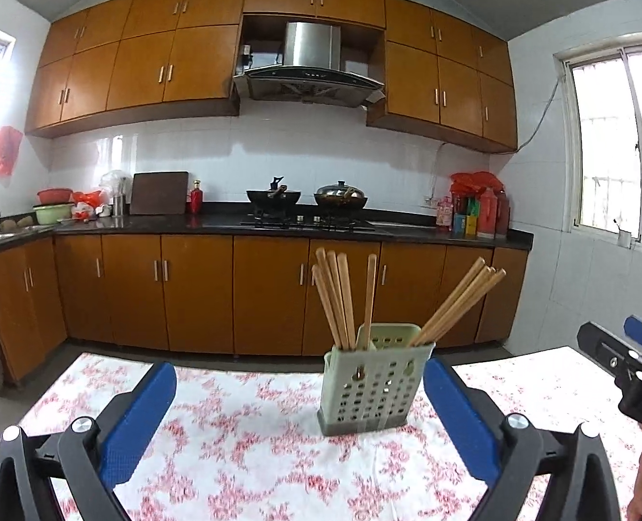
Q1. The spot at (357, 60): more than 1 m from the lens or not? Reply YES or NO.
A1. YES.

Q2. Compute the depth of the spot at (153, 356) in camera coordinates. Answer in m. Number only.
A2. 1.5

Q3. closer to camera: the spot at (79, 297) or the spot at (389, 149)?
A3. spot at (79, 297)

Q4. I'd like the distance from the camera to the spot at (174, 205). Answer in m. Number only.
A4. 1.8

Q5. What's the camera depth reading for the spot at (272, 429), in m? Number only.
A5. 0.4

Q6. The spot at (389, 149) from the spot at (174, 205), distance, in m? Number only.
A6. 1.5

